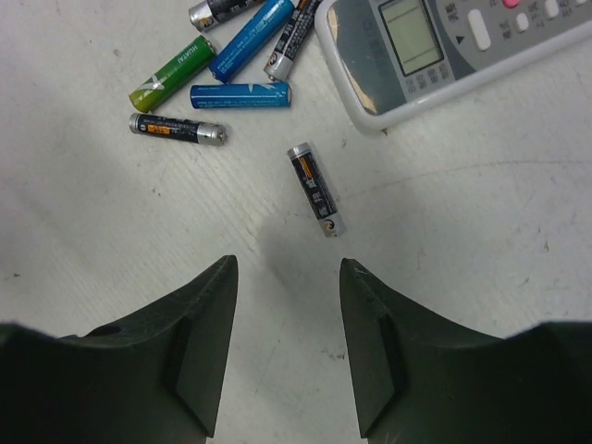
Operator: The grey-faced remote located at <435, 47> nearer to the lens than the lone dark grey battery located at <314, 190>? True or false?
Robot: true
